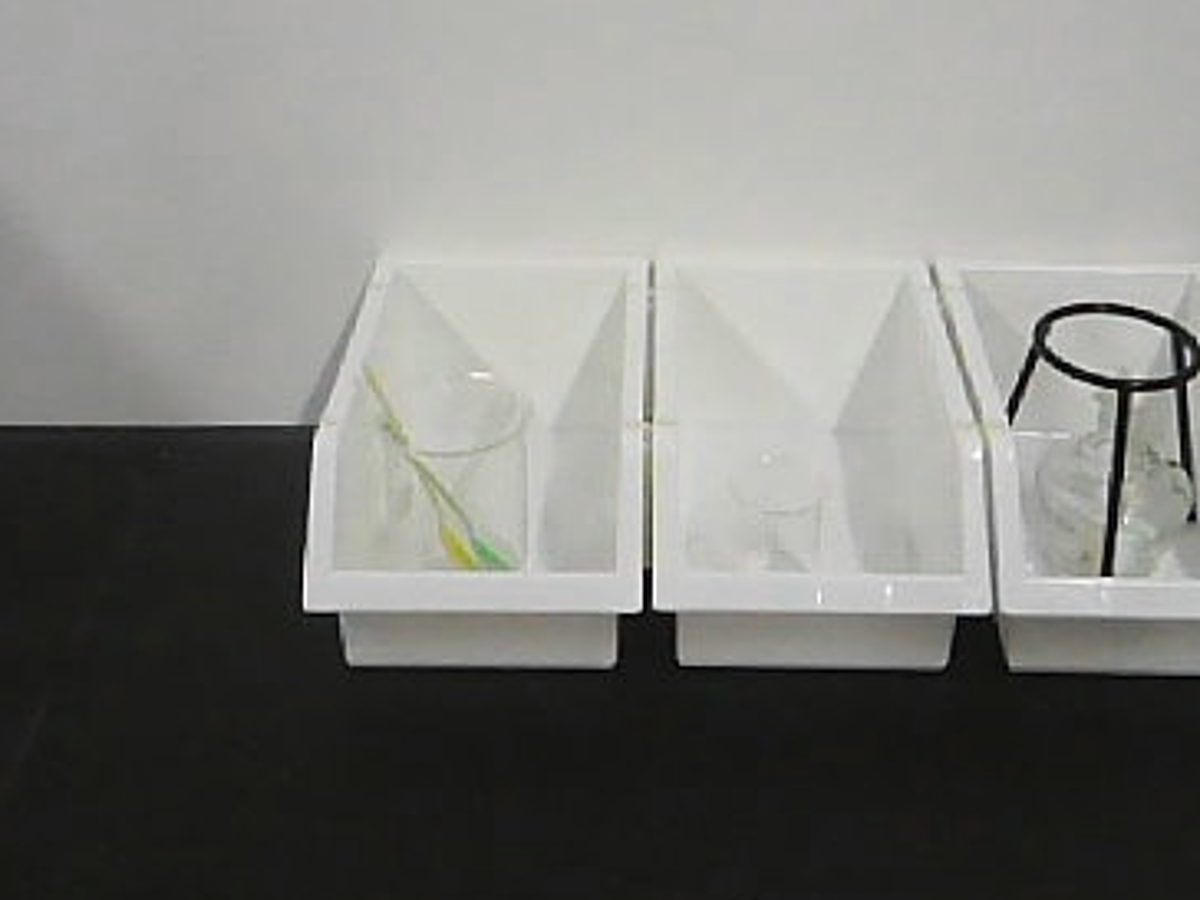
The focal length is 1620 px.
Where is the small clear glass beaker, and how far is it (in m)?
(773, 515), 0.867 m
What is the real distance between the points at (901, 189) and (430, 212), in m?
0.264
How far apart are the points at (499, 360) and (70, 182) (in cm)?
26.0
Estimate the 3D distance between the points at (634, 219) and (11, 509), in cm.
38.7
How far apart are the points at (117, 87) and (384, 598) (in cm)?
33.1
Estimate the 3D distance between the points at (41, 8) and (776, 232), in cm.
41.7
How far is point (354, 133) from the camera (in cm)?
89.0
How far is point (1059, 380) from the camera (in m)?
0.924
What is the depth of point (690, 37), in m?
0.869
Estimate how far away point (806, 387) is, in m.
0.938
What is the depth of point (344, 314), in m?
0.936
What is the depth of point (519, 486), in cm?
88.7
